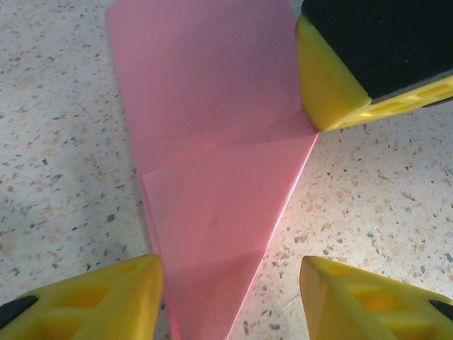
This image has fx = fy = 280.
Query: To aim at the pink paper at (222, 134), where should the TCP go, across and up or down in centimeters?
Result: 0.5 cm to the left / 2.4 cm up.
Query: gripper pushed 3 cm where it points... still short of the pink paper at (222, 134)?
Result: Yep.
